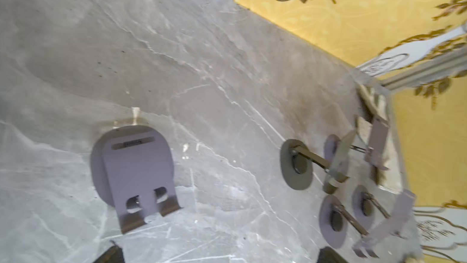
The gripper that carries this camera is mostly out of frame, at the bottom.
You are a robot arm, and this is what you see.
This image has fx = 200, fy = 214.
Still short of the round disc @ x=298, y=181 after the jaws advance 0.1 m straight ahead?
Yes

Left of the end effector or right of it, where's the round disc @ x=298, y=181?
Right

